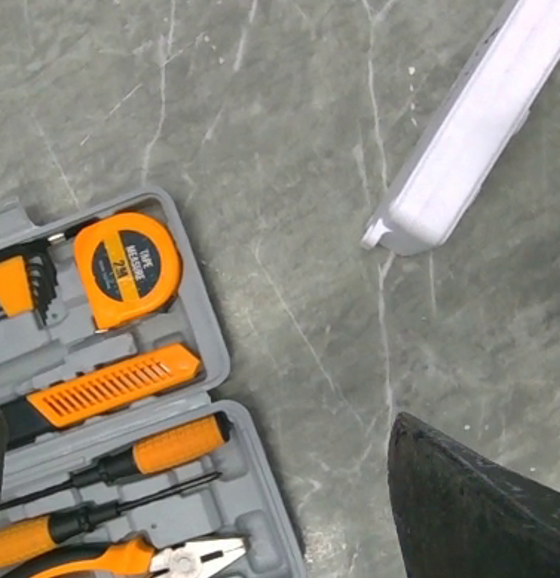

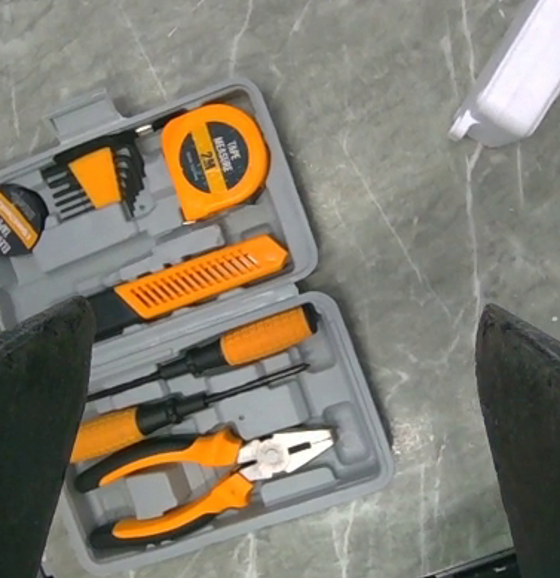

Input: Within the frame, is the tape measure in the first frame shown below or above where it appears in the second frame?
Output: below
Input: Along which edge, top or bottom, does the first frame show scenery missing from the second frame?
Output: top
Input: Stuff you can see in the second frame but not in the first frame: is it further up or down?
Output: down
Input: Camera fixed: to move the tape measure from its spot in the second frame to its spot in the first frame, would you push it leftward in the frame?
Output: yes
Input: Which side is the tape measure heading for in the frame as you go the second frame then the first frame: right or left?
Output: left
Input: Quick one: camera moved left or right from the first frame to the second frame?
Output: left
